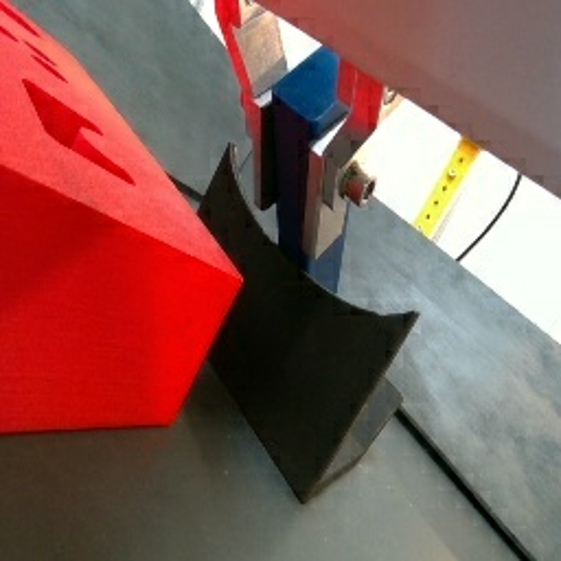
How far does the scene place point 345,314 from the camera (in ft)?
0.469

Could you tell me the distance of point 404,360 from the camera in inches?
14.37

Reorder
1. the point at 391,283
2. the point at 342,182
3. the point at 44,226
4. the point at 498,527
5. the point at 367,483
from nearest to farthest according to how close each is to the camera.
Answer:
the point at 44,226
the point at 342,182
the point at 367,483
the point at 498,527
the point at 391,283

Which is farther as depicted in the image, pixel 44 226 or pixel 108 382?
pixel 108 382

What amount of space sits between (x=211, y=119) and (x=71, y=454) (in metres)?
0.454

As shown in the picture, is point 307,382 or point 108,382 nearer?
point 108,382

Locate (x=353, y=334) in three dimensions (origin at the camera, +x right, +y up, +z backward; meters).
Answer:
(0.033, -0.016, -0.140)

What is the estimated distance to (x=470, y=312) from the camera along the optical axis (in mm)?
404

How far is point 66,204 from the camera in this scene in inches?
2.76

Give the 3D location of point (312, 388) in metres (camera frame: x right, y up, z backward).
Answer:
(0.016, -0.034, -0.147)

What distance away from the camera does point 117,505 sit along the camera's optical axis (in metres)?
0.089

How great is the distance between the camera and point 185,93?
44.9cm

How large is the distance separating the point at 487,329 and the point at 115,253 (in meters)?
0.422

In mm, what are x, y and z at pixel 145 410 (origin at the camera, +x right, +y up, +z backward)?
(-42, -31, -112)

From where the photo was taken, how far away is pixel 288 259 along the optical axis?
0.525 feet

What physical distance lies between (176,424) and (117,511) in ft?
0.129

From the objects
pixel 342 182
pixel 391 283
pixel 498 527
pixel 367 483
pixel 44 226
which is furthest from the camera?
pixel 391 283

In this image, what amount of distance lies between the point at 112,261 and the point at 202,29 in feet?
1.616

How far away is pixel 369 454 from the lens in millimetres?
226

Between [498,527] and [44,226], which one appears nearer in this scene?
[44,226]

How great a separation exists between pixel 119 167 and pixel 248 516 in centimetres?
9.8

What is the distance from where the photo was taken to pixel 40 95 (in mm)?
116

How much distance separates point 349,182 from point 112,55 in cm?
35.3
